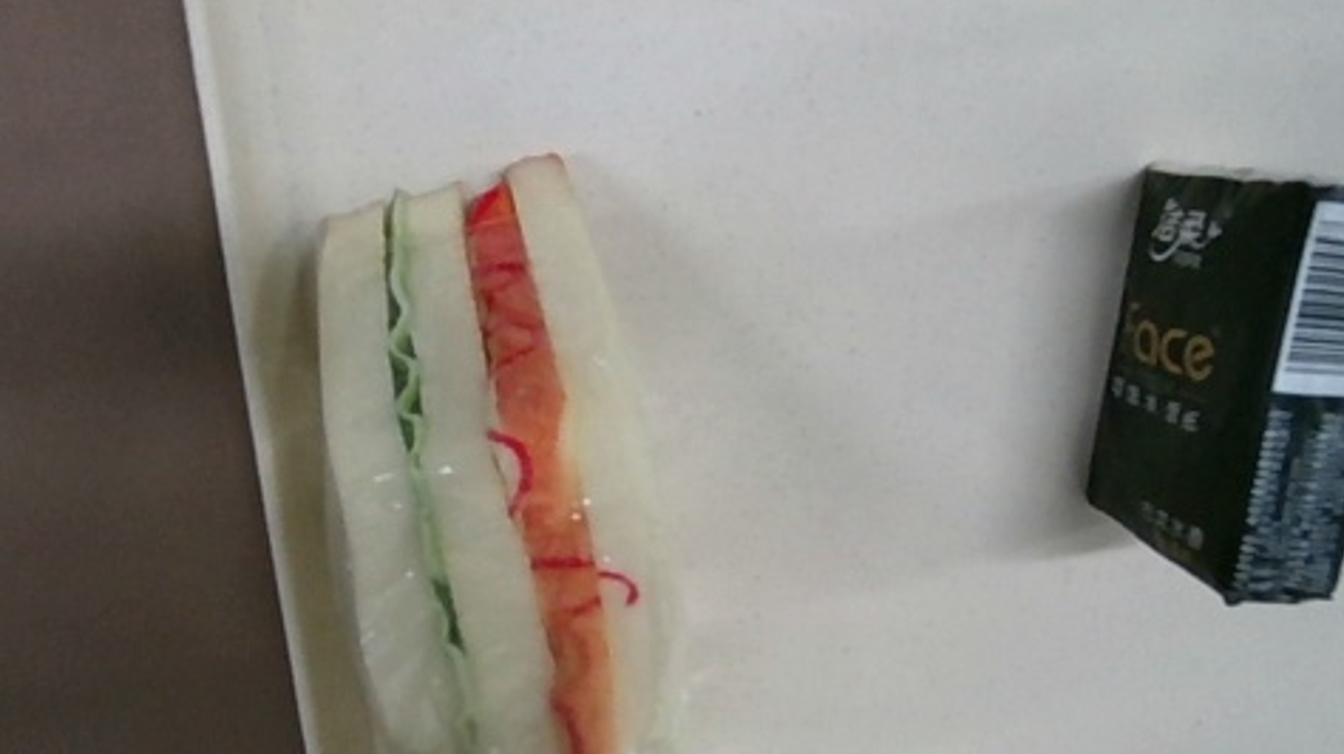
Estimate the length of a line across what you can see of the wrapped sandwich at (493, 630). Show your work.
Actual size ≈ 4.3 cm
Opposite edges: (362, 655), (674, 597)
Size in the image = √((674 - 362)² + (655 - 597)²) = 317 px
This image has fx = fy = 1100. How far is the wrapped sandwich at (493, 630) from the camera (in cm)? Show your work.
Distance = focal length · actual size / size in the image = 1100 · 4.3 / 317 = 14.9 cm
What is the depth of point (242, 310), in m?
0.209
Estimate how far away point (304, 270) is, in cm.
20.9
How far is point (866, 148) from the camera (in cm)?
21.7
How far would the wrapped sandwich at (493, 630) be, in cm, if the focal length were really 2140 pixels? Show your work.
Distance = focal length · actual size / size in the image = 2140 · 4.3 / 317 = 29.0 cm
